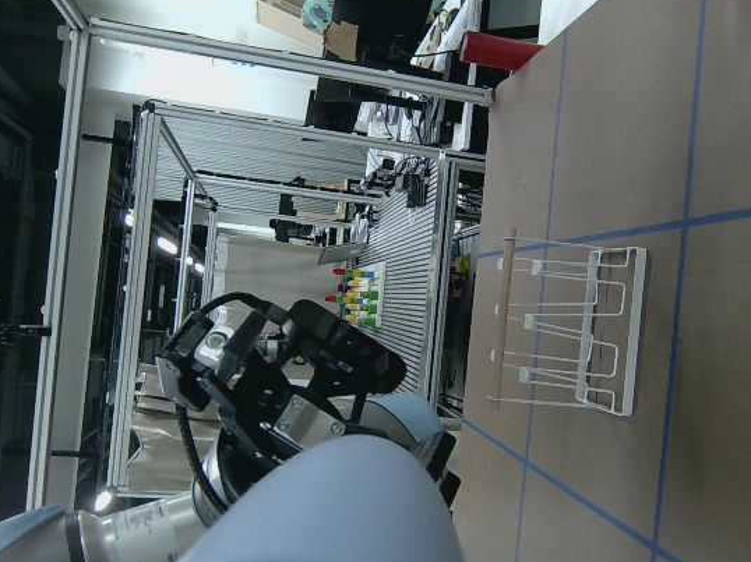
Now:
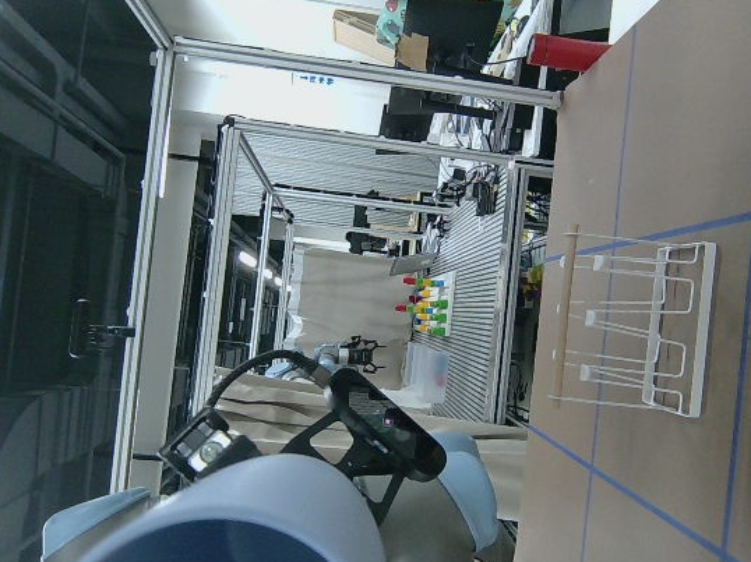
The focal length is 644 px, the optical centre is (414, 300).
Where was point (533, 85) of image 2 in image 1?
[463, 81]
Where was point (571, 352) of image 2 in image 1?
[508, 352]
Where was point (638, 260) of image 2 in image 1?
[571, 263]
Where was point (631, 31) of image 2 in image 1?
[563, 34]
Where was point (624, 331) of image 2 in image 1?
[558, 332]
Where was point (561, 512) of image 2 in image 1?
[496, 504]
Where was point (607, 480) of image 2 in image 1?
[542, 474]
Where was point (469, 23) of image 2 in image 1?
[399, 13]
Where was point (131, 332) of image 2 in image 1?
[47, 331]
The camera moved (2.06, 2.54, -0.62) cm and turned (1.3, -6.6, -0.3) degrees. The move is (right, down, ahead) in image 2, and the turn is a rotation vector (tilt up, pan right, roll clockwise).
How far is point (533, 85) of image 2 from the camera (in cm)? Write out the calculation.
Same point in image 1: (463, 81)
Lens distortion: small
With the camera's turn undone = (463, 81) rotated by (-1.3, 6.6, 0.3) degrees = (539, 94)
Disparity in y = 94 − 85 = 9 px, too small to triangulate
Estimated depth ≈ 216.4 cm
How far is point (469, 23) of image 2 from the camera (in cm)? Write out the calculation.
Same point in image 1: (399, 13)
Lens distortion: small
With the camera's turn undone = (399, 13) rotated by (-1.3, 6.6, 0.3) degrees = (475, 29)
Disparity in x = 475 − 469 = 6 px, too small to triangulate
Estimated depth ≈ 226.3 cm
